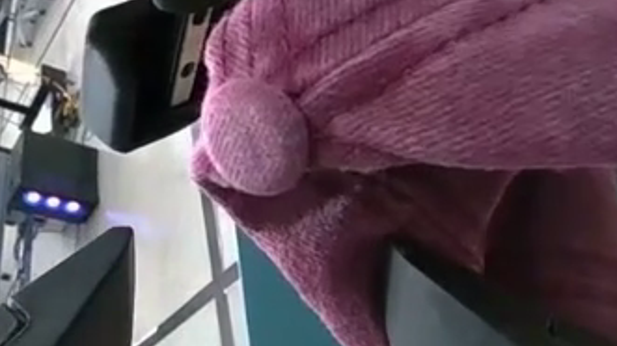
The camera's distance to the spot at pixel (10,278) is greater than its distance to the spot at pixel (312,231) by 3647 millimeters.
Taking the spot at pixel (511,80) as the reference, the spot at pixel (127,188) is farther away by 3259 millimeters.
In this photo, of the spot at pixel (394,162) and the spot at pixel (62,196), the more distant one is the spot at pixel (62,196).
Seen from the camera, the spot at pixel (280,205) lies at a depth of 101 millimeters.
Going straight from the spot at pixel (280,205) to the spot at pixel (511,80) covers 40 millimeters.
